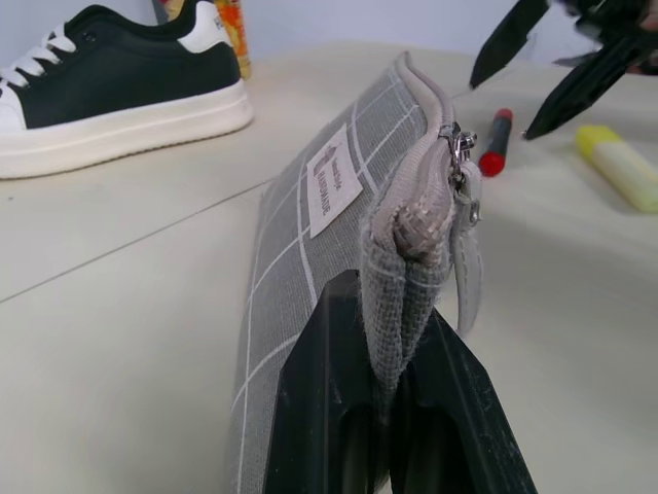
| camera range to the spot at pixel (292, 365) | 0.063 metres |
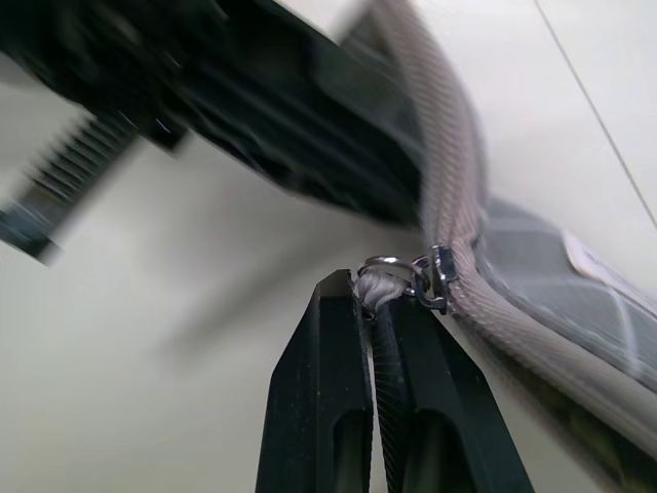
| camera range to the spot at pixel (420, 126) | 0.078 metres |
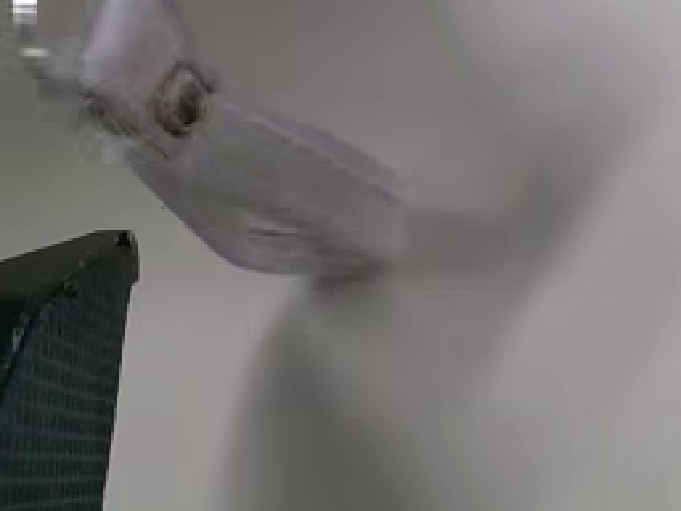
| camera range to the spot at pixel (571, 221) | 0.132 metres |
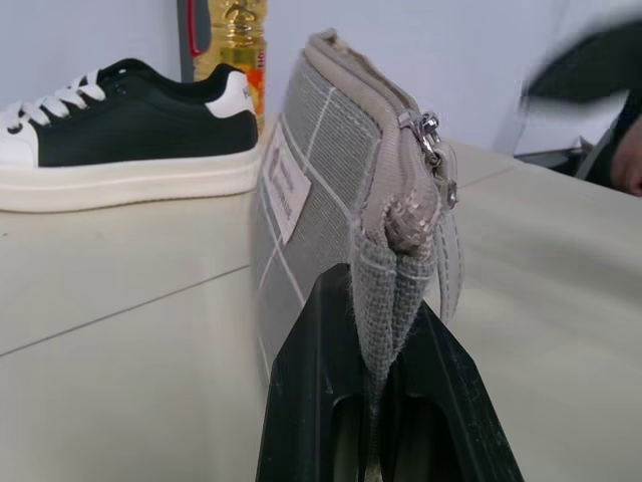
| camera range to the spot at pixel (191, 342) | 0.208 metres |
